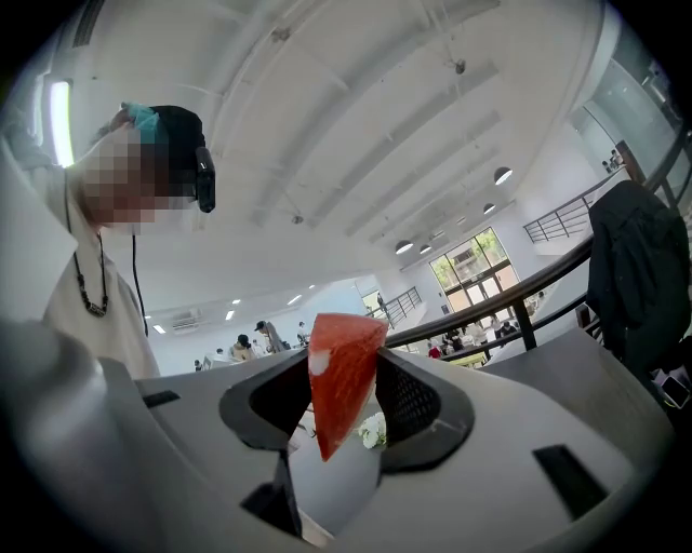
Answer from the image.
Input: What's the distance from my viewpoint to pixel <228, 207>?
Options: 3.40 metres | 4.81 metres | 2.41 metres
Output: 2.41 metres
Input: More than 4 metres between the camera and pixel <358, 264>?
Options: No | Yes
Output: Yes
Input: Which one's further back, pixel <230, 204> or pixel <293, 189>?
Options: pixel <293, 189> | pixel <230, 204>
Output: pixel <293, 189>
Input: Order pixel <285, 287> and pixel <315, 145> by distance to the camera: which is closest?
Options: pixel <285, 287> | pixel <315, 145>
Output: pixel <315, 145>
Input: Can you tell how far pixel <390, 148> is from the camera?
Options: 2.74 metres | 5.47 metres
Output: 2.74 metres
Input: Using depth, how far is pixel <315, 145> from pixel <228, 207>?
Options: 1.82 metres | 1.27 metres
Output: 1.82 metres
Input: How much distance lies between pixel <285, 287> and pixel <230, 204>, point to point?
Options: 1.31 metres | 1.88 metres | 2.68 metres
Output: 1.88 metres
